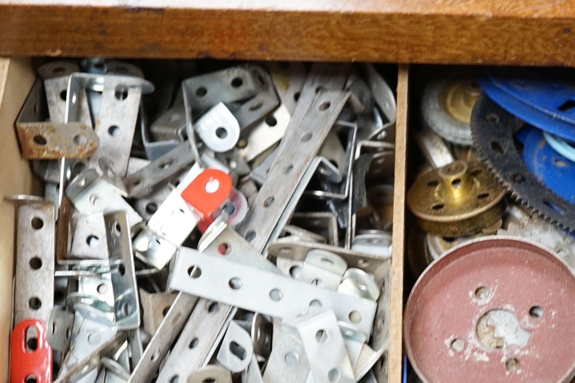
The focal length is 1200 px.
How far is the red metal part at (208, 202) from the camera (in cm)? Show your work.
Edges: (215, 168), (201, 231)
Physical span ≈ 2.0 cm
Span in the image = sqrt((215 - 201)^2 + (231 - 168)^2) = 65 px
Distance from the camera = focal length * physical span / span in the image = 1200 * 2.0 / 65 = 36.9 cm
